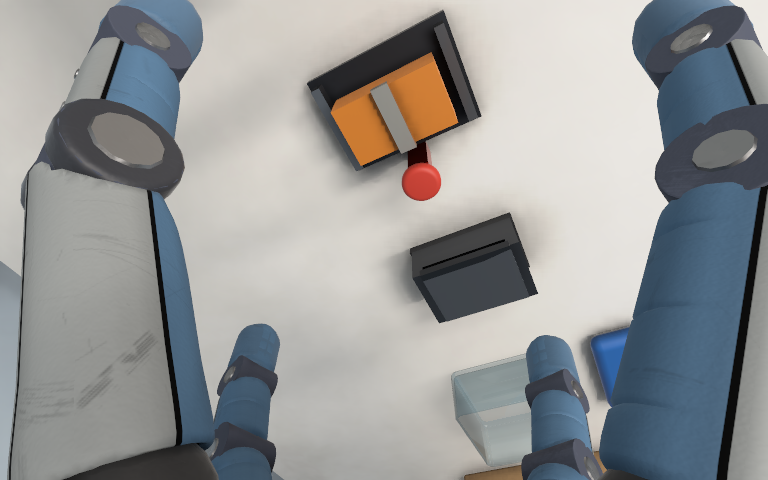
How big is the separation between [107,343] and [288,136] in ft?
1.027

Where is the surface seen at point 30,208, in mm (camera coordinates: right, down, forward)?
(-47, -4, 55)

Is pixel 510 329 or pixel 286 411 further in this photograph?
pixel 286 411

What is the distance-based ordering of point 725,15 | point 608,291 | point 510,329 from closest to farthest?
point 725,15 < point 608,291 < point 510,329

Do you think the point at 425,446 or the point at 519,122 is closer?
the point at 519,122

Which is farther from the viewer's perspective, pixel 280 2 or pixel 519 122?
pixel 519 122

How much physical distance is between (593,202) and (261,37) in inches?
12.01

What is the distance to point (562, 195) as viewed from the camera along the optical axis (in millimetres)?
361

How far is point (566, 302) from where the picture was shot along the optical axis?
43.6cm

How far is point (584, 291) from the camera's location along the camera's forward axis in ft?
1.396

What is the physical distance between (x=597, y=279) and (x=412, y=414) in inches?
12.27

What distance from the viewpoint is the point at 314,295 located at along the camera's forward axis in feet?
1.458

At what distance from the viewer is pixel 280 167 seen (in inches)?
14.01

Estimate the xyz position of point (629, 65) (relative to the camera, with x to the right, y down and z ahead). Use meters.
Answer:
(0.178, -0.127, 0.297)

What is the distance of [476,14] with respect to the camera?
0.924 feet

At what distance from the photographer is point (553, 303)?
437 millimetres

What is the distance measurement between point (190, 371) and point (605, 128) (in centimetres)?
35.5

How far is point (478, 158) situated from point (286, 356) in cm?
33.5

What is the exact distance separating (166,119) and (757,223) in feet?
0.294

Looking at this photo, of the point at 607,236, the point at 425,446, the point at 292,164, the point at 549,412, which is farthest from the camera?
the point at 425,446

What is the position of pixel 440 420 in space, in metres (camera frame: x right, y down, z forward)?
(0.080, 0.255, 0.577)

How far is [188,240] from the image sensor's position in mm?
407

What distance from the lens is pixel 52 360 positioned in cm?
4.4
